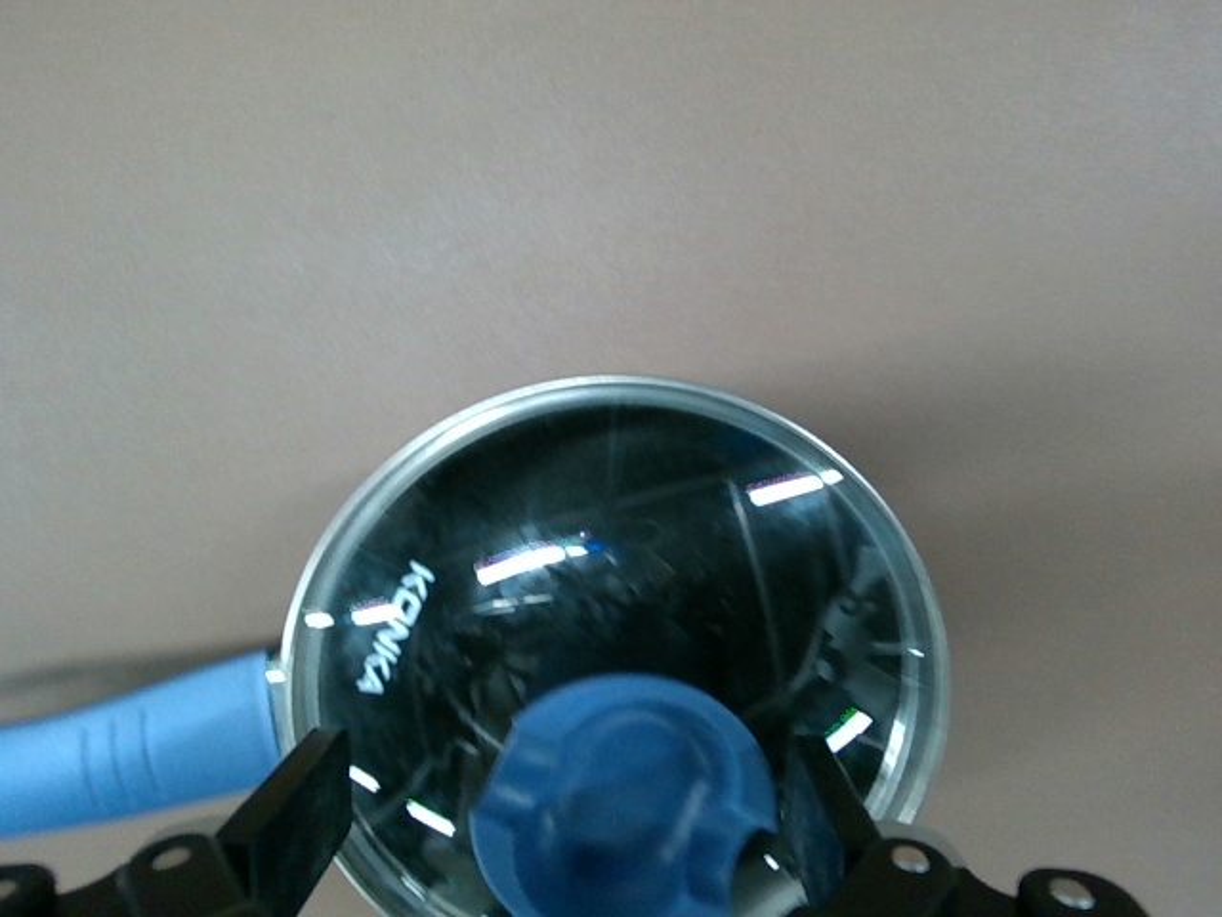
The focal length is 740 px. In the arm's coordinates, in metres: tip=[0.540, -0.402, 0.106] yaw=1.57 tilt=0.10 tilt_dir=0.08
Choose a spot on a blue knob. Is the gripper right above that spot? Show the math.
Blue knob: at (621, 805)
Going straight down, the gripper lands at: (570, 746)
Offset right in the picture ≈ 0.011 m
Offset up in the picture ≈ -0.002 m
Picture right, in the arm's axes = (cos(yaw), sin(yaw)) = (cos(1.57), sin(1.57)) = (0.001, 1.000)
Picture up, in the arm's axes = (-sin(yaw), cos(yaw)) = (-1.000, 0.001)
Move = offset right × picture right + offset up × picture up = 0.011 × (0.001, 1.000) + (-0.002) × (-1.000, 0.001) = (0.002, 0.011) m
New position = tip + move = (0.540, -0.402) + (0.002, 0.011) = (0.542, -0.391) m
Distance to move = √(0.002² + 0.011²) = 0.011 m
Lined up (within 0.02 m)? 0.011 < 0.02, so yes
